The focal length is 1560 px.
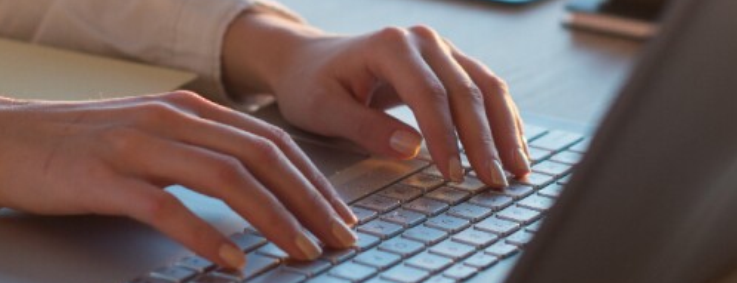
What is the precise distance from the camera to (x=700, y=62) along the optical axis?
0.59 m

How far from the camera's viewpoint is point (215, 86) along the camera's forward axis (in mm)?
1131

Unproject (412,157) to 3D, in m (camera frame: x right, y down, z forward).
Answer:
(0.03, 0.01, 0.95)

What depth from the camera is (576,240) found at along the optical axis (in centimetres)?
59

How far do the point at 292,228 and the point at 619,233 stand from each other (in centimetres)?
20

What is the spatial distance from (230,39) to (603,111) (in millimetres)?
609

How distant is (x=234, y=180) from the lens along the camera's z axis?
78 cm

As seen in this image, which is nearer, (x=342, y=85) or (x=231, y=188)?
(x=231, y=188)

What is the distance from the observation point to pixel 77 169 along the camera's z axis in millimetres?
796

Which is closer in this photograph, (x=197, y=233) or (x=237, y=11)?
(x=197, y=233)

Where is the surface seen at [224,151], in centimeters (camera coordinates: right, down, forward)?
(-7, 1, 81)

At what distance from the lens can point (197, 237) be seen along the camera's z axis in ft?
2.47

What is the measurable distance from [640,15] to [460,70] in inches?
17.0

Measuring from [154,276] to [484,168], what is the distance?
9.5 inches

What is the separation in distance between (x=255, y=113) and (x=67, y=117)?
0.26 meters

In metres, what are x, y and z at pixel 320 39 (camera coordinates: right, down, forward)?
(-0.03, -0.07, 1.10)

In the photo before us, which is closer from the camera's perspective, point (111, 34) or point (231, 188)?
point (231, 188)

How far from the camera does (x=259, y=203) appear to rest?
78 cm

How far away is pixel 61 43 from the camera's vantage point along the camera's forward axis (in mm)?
1196

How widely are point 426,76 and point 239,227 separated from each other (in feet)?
0.67

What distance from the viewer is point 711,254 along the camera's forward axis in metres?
0.79
